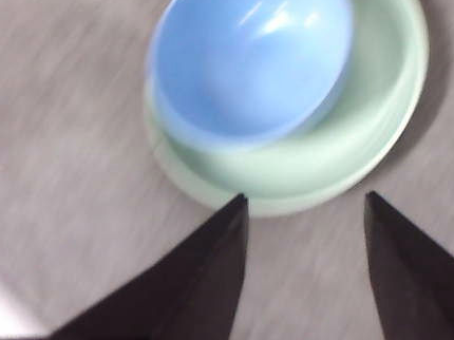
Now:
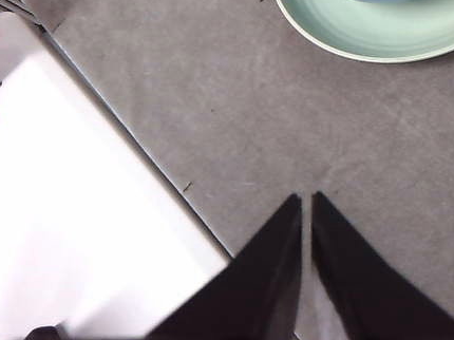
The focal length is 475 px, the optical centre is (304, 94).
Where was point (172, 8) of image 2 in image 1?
[63, 176]
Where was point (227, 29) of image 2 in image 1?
[122, 191]
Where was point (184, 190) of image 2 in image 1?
out of view
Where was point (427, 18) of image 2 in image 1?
[319, 150]
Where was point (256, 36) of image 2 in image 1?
[152, 195]
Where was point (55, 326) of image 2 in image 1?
out of view
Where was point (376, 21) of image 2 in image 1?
[270, 161]
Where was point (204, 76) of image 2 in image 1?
[103, 251]
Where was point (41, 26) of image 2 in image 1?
out of view
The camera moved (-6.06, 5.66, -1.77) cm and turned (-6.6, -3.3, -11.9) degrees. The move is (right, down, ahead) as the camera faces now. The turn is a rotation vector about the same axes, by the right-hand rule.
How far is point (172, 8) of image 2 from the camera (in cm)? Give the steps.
Same point in image 1: (63, 176)
Lens distortion: small
Without the rotation = (63, 176) rotated by (6.6, 3.3, 11.9) degrees = (92, 73)
Parallax in x = 92 - 172 = -80 px
Pixels from centre = 92 - 304 = -212 px
Depth = (focal length * move right - pixels from centre * move ahead) / parallax = (475 * (-6.06) - (-212) * (-1.77)) / (-80) = (-2878.5 - 375.24) / (-80) = -3253.74 / (-80) = 40.7 cm
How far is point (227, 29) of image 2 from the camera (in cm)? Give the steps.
Same point in image 1: (122, 191)
Lens distortion: small
Without the rotation = (122, 191) rotated by (6.6, 3.3, 11.9) degrees = (145, 99)
Parallax in x = 145 - 227 = -82 px
Pixels from centre = 145 - 304 = -159 px
Depth = (focal length * move right - pixels from centre * move ahead) / parallax = (475 * (-6.06) - (-159) * (-1.77)) / (-82) = (-2878.5 - 281.43) / (-82) = -3159.93 / (-82) = 38.5 cm
